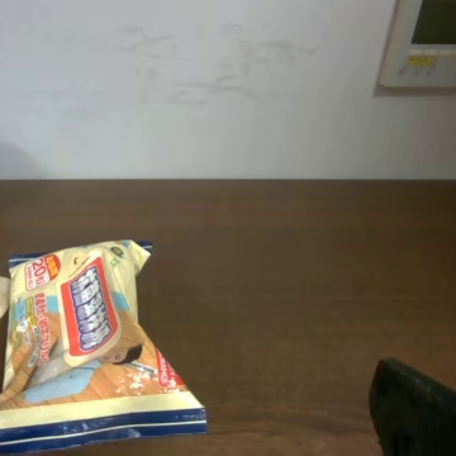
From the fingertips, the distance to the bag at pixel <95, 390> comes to 0.16 m.
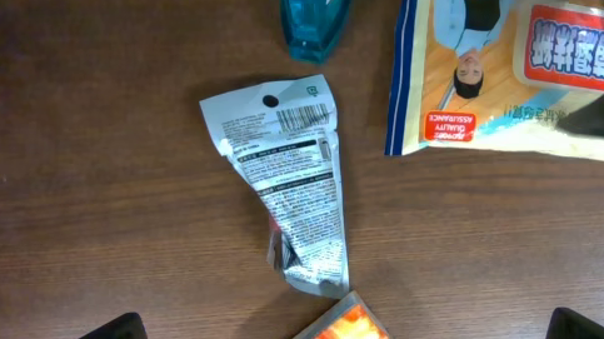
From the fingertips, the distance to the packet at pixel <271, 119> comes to 0.17 m.
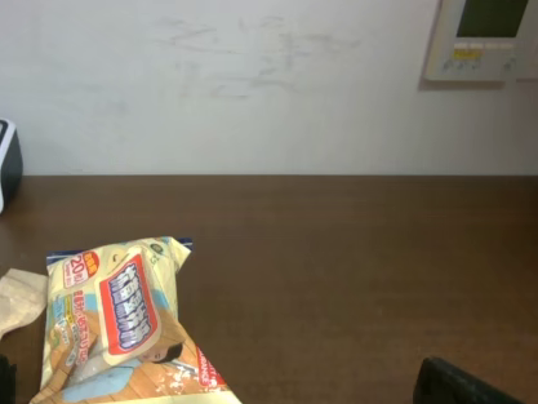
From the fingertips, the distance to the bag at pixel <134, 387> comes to 0.16 m.
